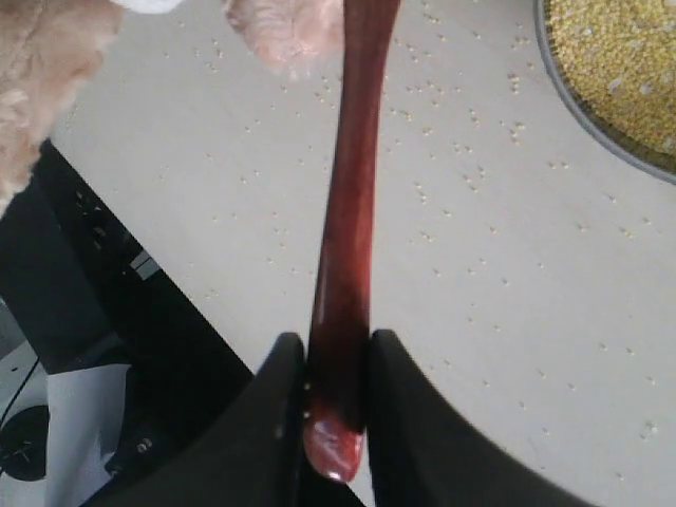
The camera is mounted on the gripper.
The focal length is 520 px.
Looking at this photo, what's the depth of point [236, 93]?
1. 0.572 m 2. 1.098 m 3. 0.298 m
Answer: 3.
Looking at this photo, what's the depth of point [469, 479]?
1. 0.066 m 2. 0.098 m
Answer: 1.
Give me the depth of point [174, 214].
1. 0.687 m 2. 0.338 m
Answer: 2.
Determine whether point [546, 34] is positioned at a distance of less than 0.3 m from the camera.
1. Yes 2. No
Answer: 1.
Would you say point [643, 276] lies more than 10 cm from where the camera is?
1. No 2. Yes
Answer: 2.
